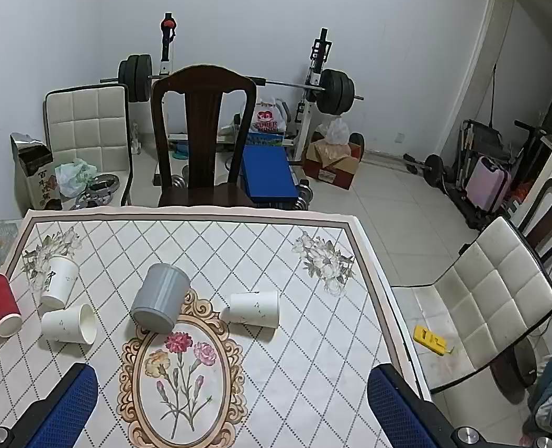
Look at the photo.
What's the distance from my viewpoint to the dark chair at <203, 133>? 131.3 centimeters.
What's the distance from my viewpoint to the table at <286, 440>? 43.9 centimeters.
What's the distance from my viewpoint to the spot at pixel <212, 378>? 49.9 centimeters.
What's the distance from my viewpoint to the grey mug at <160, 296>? 51.7 centimeters.
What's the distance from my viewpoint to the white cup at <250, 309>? 56.1 centimeters.
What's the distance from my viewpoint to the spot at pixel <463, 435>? 6.4 centimeters.
